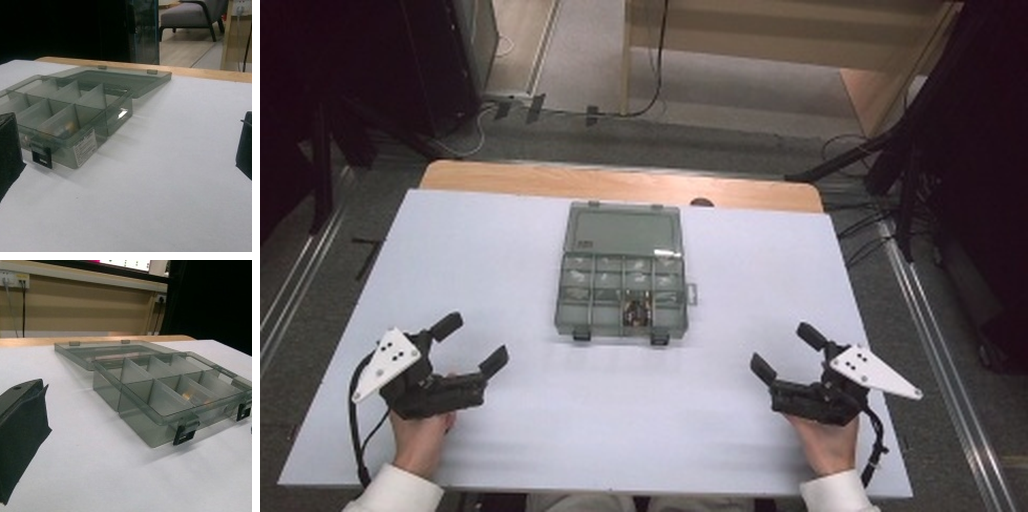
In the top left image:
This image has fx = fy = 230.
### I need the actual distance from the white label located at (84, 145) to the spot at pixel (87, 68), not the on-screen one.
30.7 cm

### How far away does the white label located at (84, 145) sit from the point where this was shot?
23.7 cm

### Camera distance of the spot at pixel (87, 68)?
50.3 cm

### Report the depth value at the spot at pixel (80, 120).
29.1 cm

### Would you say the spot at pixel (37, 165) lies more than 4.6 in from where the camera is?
yes

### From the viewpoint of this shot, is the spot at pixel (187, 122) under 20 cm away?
no

